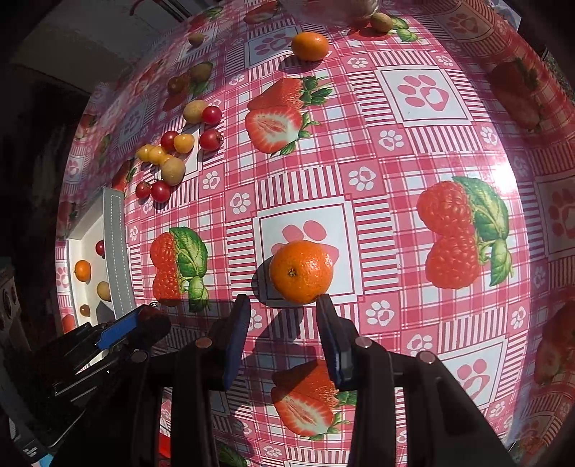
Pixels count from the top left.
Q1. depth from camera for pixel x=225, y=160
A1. 18.7 cm

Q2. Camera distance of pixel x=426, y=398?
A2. 4.3 cm

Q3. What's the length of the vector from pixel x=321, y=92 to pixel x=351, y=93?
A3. 2.7 cm

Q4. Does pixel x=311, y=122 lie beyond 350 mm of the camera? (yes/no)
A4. no

